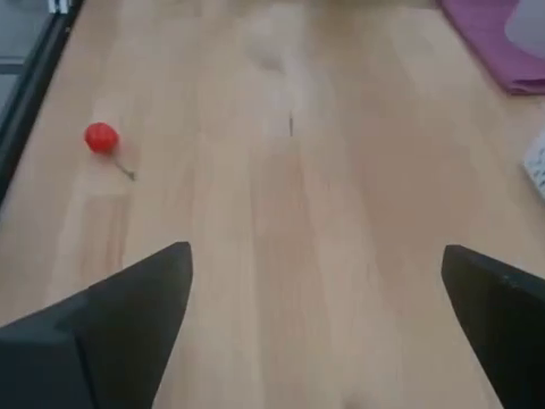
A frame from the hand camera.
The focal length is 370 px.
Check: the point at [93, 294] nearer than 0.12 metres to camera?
yep

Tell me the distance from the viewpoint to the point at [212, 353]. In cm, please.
24.0 centimetres

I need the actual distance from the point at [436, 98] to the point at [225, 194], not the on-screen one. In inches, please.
10.2 inches

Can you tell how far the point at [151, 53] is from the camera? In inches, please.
15.8 inches

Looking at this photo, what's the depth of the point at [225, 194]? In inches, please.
12.0 inches

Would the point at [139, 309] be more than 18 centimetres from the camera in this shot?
nope

